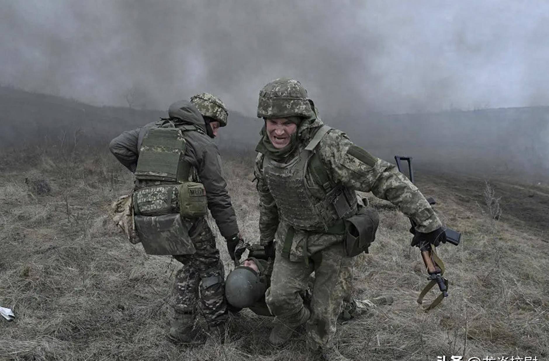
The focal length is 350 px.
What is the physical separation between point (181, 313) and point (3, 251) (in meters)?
3.02

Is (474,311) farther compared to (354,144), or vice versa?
(474,311)

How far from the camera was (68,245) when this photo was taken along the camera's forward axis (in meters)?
4.62

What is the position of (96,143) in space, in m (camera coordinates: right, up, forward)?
(-7.36, 1.54, 14.57)

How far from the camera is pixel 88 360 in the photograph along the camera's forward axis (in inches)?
102

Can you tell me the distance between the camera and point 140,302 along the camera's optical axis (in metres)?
3.52

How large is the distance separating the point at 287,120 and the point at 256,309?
64.3 inches

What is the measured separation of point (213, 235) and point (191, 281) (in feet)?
1.45

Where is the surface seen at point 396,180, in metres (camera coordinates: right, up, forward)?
(0.80, 0.00, 2.30)

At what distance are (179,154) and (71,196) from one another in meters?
5.90

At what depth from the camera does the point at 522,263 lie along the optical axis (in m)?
4.97

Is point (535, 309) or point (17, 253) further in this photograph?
point (17, 253)

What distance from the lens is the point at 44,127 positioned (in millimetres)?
17188

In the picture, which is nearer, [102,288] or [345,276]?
[345,276]

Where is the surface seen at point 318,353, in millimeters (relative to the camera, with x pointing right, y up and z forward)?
(345, -1350, 2754)

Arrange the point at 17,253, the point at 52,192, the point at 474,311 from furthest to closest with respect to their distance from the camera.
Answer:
1. the point at 52,192
2. the point at 17,253
3. the point at 474,311

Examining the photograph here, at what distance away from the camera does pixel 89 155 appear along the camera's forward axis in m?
11.3

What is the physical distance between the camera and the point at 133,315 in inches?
128

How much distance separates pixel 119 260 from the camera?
4.46 meters

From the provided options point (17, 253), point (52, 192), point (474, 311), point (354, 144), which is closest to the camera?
point (354, 144)

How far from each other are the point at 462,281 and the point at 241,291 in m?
2.93

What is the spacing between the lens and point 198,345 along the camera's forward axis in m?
2.92

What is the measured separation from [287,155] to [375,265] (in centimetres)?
271
